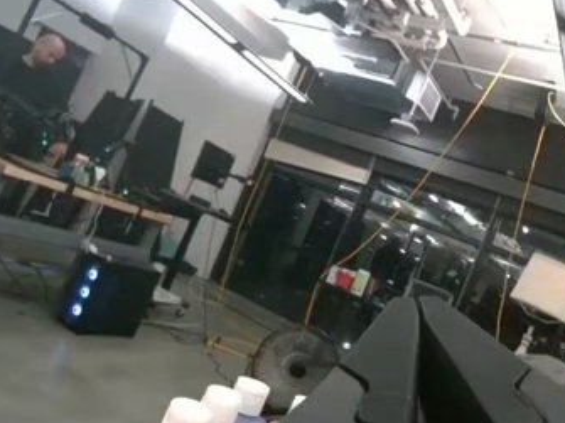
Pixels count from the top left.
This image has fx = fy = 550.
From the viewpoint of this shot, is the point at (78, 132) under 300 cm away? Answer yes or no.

No.

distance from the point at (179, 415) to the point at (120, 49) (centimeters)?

I'd say 456.9 cm.

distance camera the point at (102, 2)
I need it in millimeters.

Close to 4618 mm.

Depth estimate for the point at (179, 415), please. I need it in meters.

0.348 m from the camera.

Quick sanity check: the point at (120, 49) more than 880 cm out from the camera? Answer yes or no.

No.

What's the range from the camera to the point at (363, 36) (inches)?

Roughly 176.9 in.

